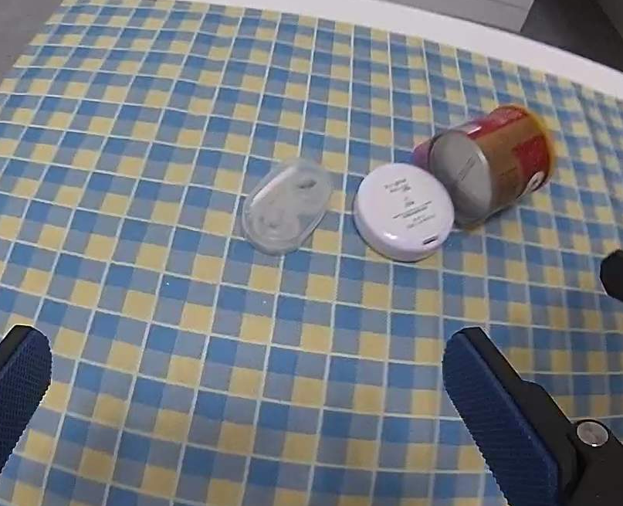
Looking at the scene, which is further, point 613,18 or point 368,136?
point 613,18

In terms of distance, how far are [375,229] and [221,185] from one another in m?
0.090

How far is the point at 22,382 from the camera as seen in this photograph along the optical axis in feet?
0.297

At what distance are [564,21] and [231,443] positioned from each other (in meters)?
1.660

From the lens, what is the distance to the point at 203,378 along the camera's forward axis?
214 millimetres

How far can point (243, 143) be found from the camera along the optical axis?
278 millimetres

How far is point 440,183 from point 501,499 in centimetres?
18.2

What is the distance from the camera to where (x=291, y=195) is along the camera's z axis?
252mm

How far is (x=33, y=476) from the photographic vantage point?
0.176 meters

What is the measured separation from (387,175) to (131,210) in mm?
144

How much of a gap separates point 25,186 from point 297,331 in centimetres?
17.7

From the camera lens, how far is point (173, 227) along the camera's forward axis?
245mm

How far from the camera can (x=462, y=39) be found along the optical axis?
36.8 cm

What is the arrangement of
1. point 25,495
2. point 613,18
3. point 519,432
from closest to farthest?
point 519,432, point 25,495, point 613,18

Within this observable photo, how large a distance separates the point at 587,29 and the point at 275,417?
1.703 meters

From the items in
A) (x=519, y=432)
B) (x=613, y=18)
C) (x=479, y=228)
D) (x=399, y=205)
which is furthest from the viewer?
(x=613, y=18)

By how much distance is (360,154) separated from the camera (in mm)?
289

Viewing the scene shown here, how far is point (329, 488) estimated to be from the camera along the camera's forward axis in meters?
0.201

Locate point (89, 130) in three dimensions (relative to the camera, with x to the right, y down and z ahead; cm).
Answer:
(-13.8, -7.5, 26.6)

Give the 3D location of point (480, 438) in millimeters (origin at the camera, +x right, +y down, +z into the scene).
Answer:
(40, 43, 99)

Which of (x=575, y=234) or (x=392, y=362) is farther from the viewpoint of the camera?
(x=575, y=234)

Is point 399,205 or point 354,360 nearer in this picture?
point 354,360

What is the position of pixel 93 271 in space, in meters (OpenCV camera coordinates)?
(-0.112, 0.012, 0.227)
